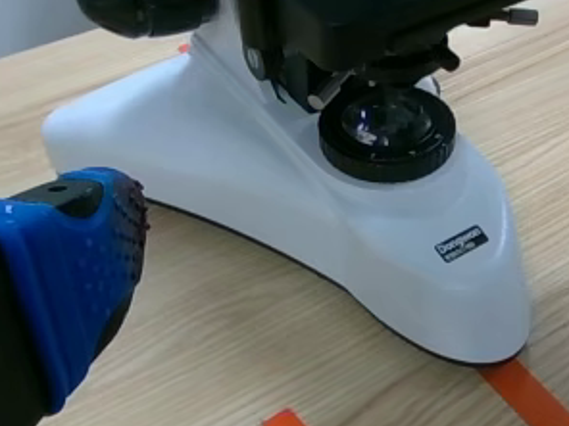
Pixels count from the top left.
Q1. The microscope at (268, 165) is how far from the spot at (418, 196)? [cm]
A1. 7.8

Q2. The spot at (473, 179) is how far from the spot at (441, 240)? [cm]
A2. 3.9

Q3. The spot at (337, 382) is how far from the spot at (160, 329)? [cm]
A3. 9.4

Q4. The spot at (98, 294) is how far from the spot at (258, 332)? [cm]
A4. 27.1

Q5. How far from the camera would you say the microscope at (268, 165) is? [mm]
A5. 372

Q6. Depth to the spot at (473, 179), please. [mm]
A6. 348

